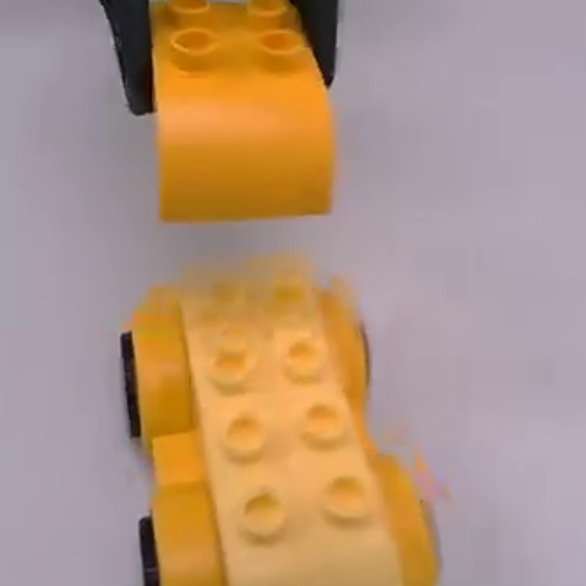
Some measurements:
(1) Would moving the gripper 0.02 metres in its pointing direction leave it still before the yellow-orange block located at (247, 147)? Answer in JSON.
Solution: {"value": true}
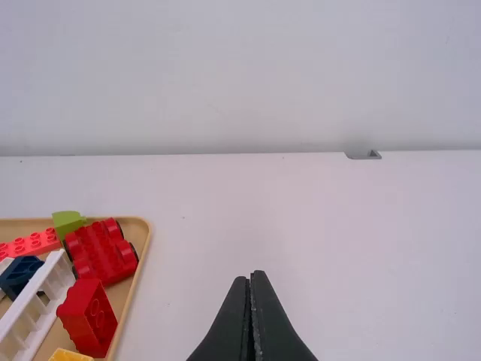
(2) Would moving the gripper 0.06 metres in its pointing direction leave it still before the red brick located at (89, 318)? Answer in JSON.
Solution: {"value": true}
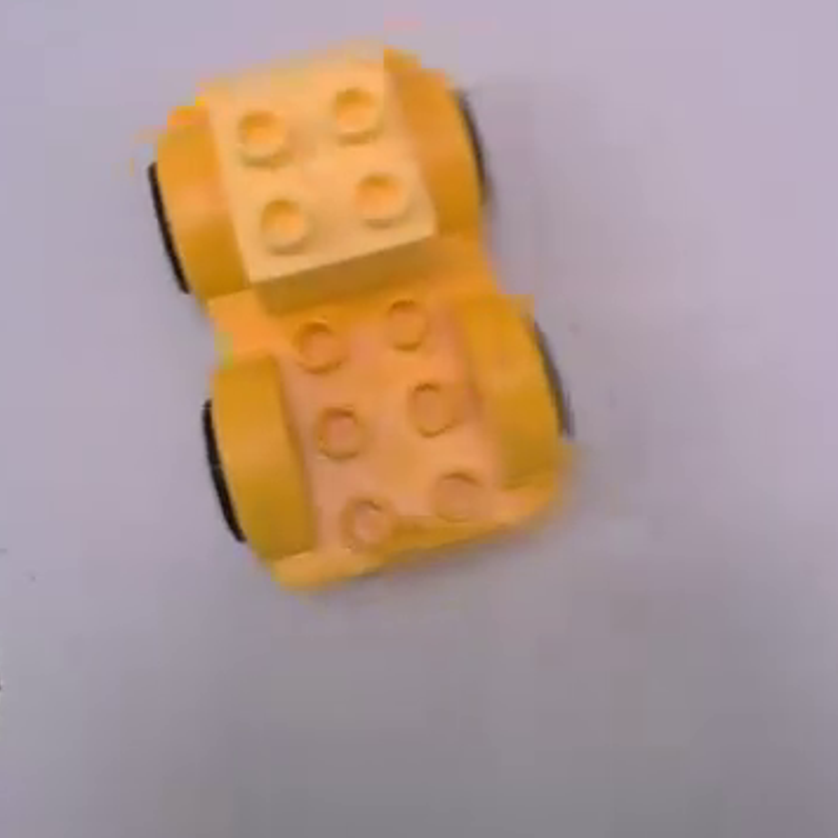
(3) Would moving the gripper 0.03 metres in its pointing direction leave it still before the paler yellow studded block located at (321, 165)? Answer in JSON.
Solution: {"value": true}
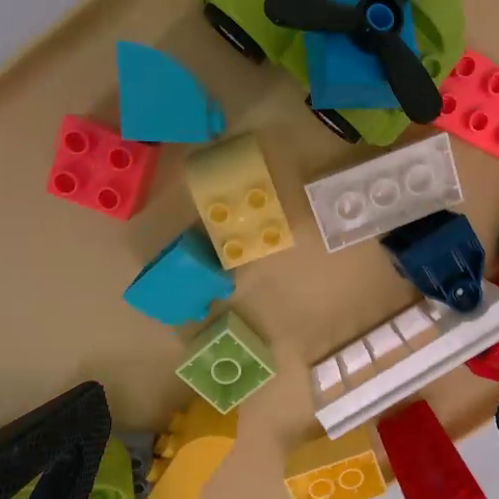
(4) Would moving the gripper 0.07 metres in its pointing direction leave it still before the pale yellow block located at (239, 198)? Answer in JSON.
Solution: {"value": true}
